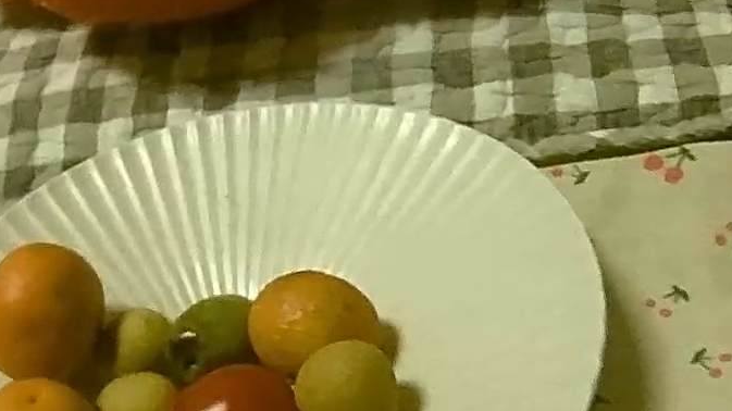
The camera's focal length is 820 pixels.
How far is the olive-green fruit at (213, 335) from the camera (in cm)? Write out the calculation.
Actual span ~ 2.3 cm
Opposite edges: (168, 351), (246, 324)
Apparent span = sqrt((246 - 168)**2 + (351 - 324)**2) = 83 px
Distance from the camera = focal length * actual span / apparent span = 820 * 2.3 / 83 = 22.7 cm
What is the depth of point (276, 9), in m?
0.33
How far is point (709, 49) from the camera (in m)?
0.28
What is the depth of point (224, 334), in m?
0.22
